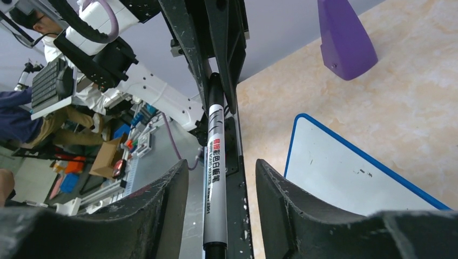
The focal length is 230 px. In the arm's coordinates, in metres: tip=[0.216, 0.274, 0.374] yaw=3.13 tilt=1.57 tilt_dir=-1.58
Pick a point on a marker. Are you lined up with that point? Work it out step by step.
Marker: pixel (216, 162)
Where the gripper would land if it went straight down: (222, 163)
Offset right in the image ≈ 0.008 m, after correcting for the viewing angle (in raw pixels, the point is left of the landing spot)
Offset up in the image ≈ -0.012 m
Image right, in the arm's axes = (cos(yaw), sin(yaw)) = (cos(3.13), sin(3.13)) = (-1.000, 0.012)
Image up, in the arm's axes = (-sin(yaw), cos(yaw)) = (-0.012, -1.000)
Move = offset right × image right + offset up × image up = 0.008 × (-1.000, 0.012) + (-0.012) × (-0.012, -1.000) = (-0.008, 0.012) m
Goal = tip + move = (0.216, 0.274) + (-0.008, 0.012) = (0.208, 0.286) m
Length of the move = √((-0.008)² + 0.012²) = 0.014 m
Lined up (within 0.02 m)? 0.014 < 0.02, so yes
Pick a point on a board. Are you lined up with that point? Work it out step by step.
Board: pixel (345, 172)
Where the gripper would land if it went straight down: (222, 163)
Offset right in the image ≈ 0.057 m
Offset up in the image ≈ 0.072 m, after correcting for the viewing angle (in raw pixels, the point is below the landing spot)
Image right, in the arm's axes = (cos(yaw), sin(yaw)) = (cos(3.13), sin(3.13)) = (-1.000, 0.012)
Image up, in the arm's axes = (-sin(yaw), cos(yaw)) = (-0.012, -1.000)
Move = offset right × image right + offset up × image up = 0.057 × (-1.000, 0.012) + 0.072 × (-0.012, -1.000) = (-0.058, -0.071) m
Goal = tip + move = (0.216, 0.274) + (-0.058, -0.071) = (0.158, 0.203) m
Length of the move = √((-0.058)² + (-0.071)²) = 0.092 m
Lined up (within 0.02 m)? 0.092 ≥ 0.02, so no
